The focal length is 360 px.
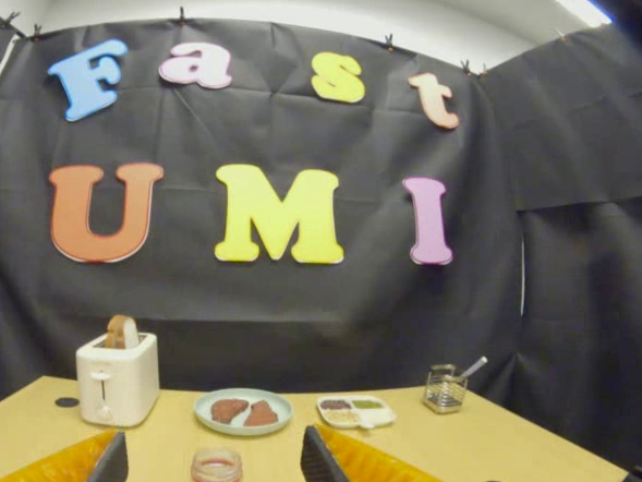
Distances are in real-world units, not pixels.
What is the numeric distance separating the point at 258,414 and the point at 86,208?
2.334 feet

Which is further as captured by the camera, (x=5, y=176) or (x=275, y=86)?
(x=275, y=86)

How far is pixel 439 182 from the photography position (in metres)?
1.160

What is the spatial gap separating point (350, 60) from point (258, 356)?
1184mm

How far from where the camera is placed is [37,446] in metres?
0.315

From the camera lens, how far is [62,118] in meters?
0.805

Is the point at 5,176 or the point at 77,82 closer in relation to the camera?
the point at 5,176

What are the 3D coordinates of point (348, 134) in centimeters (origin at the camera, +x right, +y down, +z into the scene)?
(10.4, -38.2, 108.7)

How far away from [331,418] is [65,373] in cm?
67.5

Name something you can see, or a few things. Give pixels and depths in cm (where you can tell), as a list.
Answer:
- small glass cup (445, 387)
- wooden table (517, 449)
- pale green plate (245, 411): 59.6 cm
- white toaster (118, 378): 46.8 cm
- small white tray (358, 411): 65.7 cm

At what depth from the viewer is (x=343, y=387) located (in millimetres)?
913

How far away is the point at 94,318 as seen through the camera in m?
0.717

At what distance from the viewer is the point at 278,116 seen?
3.352 ft

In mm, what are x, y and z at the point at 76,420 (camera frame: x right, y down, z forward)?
(-408, 354, 436)

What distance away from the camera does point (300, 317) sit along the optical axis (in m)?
0.895

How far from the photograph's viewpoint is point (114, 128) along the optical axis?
85.1 cm

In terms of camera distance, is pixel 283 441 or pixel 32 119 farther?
pixel 32 119

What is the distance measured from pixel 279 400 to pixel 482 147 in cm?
126.2
